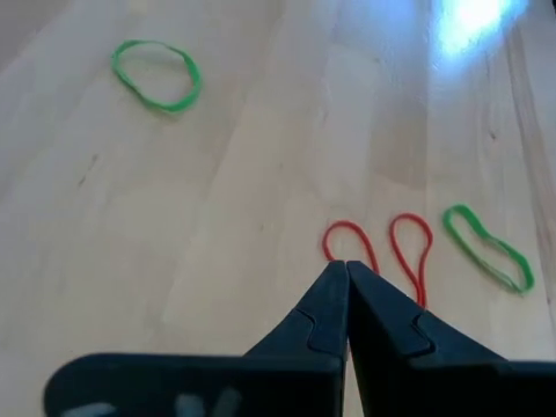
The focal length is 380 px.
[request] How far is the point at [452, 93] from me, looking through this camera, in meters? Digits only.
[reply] 0.329
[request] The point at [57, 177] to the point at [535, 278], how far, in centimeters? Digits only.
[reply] 30.6
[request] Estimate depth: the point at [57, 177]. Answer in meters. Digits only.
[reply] 0.206
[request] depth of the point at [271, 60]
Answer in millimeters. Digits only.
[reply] 293
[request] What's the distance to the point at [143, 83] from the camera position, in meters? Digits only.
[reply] 0.252
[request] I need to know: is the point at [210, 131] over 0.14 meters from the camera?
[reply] Yep.
